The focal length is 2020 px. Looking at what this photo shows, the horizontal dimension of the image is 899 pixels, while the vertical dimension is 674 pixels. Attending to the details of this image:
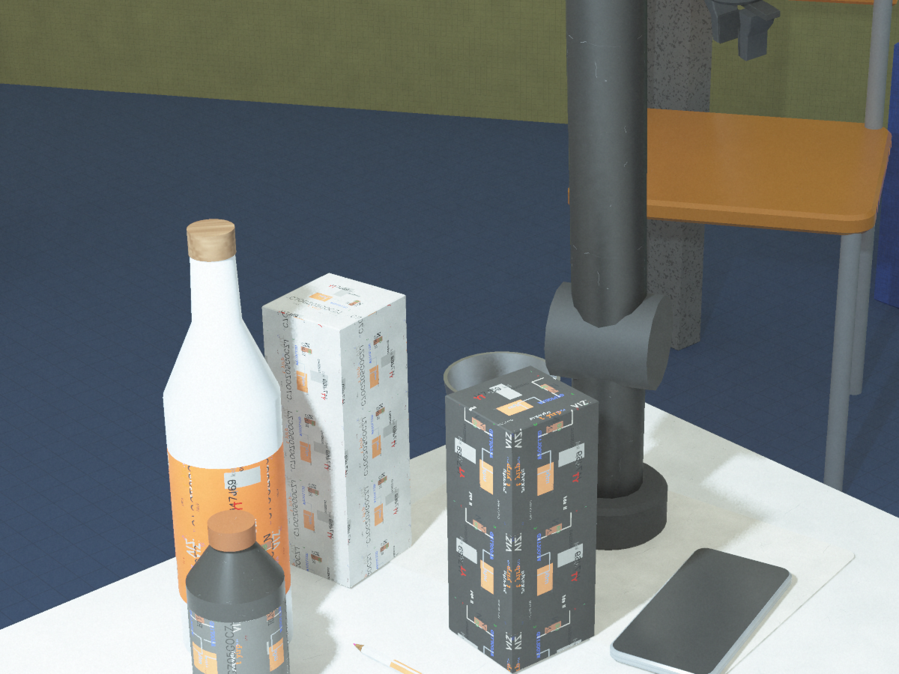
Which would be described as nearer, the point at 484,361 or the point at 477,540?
the point at 477,540

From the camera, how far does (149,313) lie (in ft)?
12.06

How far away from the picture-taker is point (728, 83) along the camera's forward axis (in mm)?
4480

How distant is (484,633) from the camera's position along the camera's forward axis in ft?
4.45

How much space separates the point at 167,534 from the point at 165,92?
210.9 centimetres

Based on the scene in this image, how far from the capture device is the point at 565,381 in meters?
3.40

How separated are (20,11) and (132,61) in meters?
0.30

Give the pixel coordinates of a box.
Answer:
(342, 424)

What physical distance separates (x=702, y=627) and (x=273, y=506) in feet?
1.00

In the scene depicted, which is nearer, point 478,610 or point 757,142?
point 478,610

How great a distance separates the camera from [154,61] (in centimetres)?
482.5

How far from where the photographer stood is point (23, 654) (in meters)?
1.38

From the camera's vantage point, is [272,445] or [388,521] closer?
[272,445]

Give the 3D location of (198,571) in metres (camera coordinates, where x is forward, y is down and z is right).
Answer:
(1.269, 0.147, -0.158)

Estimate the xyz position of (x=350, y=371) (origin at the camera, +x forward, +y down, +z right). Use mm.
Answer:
(1379, 23, -68)

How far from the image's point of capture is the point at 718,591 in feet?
4.65

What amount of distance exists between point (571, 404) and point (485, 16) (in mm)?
3352

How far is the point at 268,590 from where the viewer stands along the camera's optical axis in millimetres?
1264
